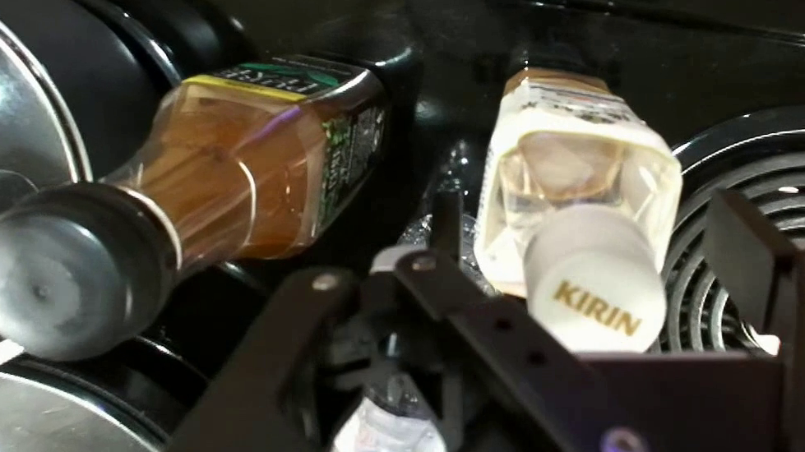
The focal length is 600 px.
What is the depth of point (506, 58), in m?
0.34
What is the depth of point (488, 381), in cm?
9.0
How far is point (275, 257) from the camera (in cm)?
22.7
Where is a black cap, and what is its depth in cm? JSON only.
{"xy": [71, 261], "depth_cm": 13.6}
